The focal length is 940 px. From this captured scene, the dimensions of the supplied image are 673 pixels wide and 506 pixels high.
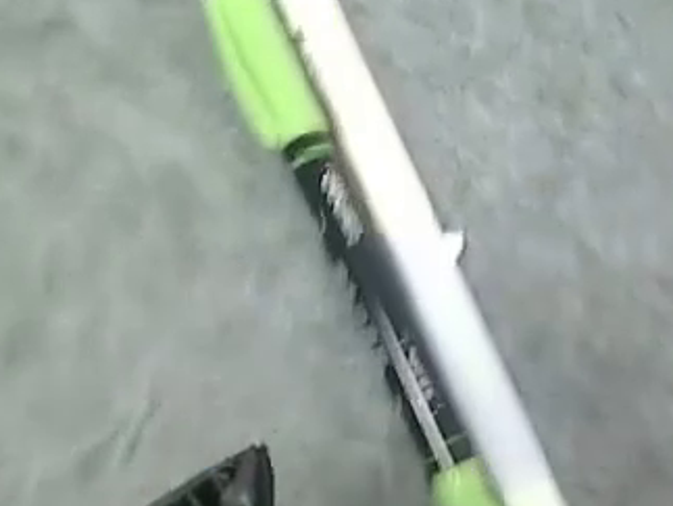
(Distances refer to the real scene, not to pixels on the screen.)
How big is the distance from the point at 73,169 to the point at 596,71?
0.451 feet

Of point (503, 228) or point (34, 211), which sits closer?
point (34, 211)

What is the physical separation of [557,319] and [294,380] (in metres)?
0.066

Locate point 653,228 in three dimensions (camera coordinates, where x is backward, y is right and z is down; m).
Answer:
(-0.237, 0.080, -0.006)

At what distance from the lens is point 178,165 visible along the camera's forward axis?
208mm

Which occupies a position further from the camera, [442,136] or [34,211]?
[442,136]

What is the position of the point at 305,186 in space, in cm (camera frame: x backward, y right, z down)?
(-21.0, -0.7, -1.5)

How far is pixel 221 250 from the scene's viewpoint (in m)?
0.203

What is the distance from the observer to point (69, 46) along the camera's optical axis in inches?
8.39

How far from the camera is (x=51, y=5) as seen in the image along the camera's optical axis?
21.6cm

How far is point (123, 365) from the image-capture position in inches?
7.33

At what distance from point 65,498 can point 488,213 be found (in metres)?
0.116

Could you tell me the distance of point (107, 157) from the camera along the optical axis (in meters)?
0.205

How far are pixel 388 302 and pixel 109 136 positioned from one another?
70mm

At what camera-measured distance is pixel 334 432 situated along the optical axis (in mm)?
193

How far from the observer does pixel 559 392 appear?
0.693ft

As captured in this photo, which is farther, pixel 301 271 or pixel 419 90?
pixel 419 90

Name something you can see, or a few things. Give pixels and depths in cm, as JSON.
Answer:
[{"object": "pens", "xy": [367, 261], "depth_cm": 20.3}]
